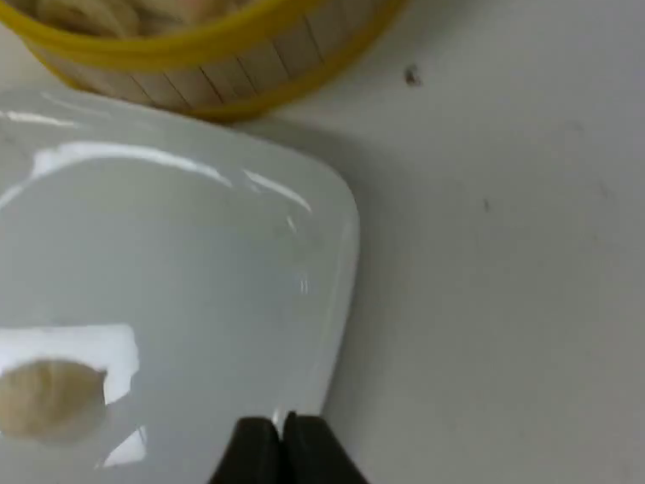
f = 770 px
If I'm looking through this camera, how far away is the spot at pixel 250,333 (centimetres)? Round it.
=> 36
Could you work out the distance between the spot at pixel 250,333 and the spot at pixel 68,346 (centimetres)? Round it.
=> 10
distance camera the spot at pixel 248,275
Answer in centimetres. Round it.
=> 37
